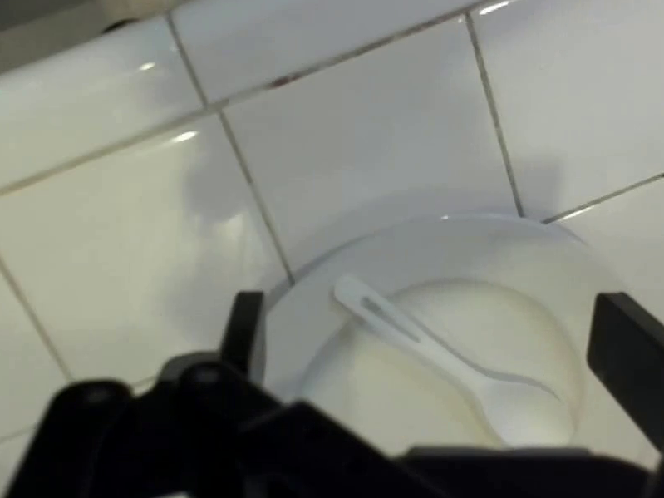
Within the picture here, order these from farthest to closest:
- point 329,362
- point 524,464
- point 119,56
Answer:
point 329,362 > point 119,56 > point 524,464

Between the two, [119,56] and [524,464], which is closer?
[524,464]

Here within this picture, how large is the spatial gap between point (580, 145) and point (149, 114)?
0.19 meters

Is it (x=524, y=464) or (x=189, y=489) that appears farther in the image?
(x=189, y=489)

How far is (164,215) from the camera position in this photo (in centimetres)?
26.0

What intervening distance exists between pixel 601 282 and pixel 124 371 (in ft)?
0.78

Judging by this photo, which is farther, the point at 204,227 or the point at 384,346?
the point at 384,346

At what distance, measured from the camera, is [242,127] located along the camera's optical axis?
0.25 meters

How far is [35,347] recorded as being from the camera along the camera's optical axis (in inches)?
10.65

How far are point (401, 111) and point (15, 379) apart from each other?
21.1cm

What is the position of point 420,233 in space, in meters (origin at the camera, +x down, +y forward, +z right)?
(-0.007, 0.283, 0.041)

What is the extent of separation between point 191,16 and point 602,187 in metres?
0.20

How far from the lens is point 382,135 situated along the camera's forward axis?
0.27 meters

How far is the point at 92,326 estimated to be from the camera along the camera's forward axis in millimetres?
271

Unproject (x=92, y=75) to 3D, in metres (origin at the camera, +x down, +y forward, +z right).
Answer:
(-0.068, 0.237, -0.094)

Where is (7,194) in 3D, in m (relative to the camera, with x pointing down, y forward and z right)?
(-0.022, 0.247, -0.133)

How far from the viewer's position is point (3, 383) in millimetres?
274

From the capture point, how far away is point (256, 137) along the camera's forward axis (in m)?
0.26

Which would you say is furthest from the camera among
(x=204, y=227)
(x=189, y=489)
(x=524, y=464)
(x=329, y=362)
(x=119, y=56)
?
(x=329, y=362)

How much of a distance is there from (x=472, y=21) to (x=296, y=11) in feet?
0.24

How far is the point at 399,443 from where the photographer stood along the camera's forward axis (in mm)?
315

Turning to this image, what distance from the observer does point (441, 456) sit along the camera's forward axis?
9.8 cm

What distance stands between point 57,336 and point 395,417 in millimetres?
165
